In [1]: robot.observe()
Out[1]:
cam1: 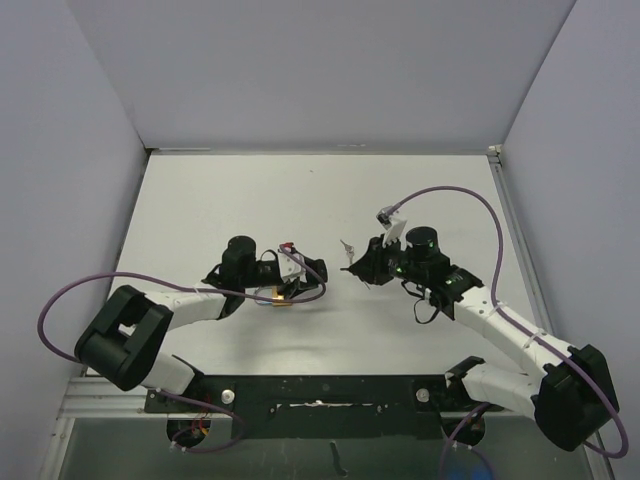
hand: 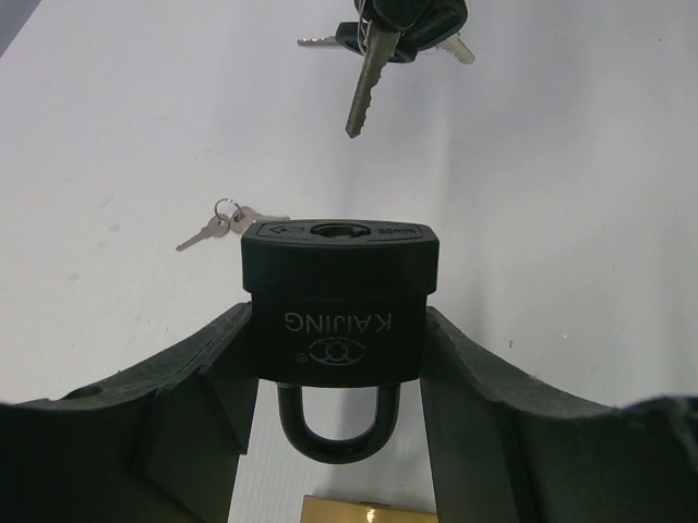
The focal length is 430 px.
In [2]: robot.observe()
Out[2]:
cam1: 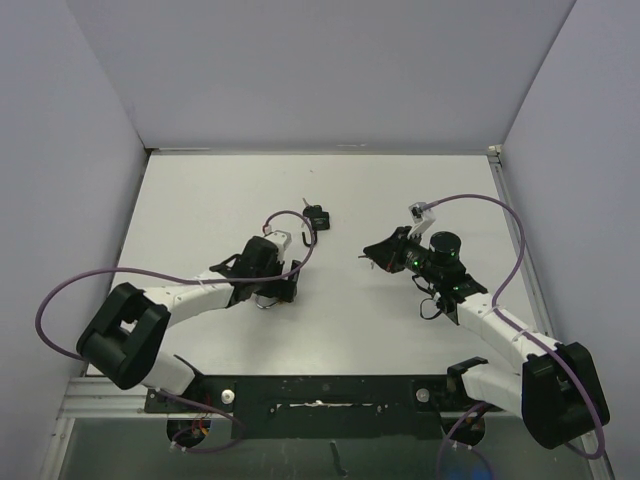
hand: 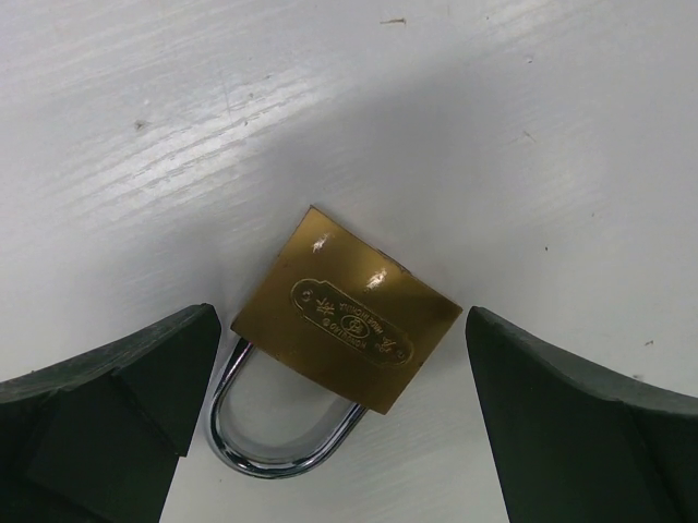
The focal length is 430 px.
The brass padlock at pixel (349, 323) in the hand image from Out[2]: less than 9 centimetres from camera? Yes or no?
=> No.
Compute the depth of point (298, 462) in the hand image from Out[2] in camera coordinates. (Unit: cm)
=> That's 17.0 centimetres.
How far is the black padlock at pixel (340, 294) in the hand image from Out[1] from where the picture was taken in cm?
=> Approximately 11.8 centimetres.
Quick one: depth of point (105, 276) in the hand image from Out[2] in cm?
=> Around 14.8 centimetres.
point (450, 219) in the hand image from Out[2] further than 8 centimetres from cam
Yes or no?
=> Yes.
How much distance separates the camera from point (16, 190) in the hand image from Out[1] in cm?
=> Maybe 37.2 centimetres.
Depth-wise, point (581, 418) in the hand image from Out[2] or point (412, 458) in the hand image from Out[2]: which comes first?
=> Point (581, 418) in the hand image from Out[2] is closest.
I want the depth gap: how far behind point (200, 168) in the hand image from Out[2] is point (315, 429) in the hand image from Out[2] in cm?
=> Around 2.8 centimetres, I think.
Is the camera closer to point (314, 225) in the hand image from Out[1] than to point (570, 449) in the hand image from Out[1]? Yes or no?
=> No.
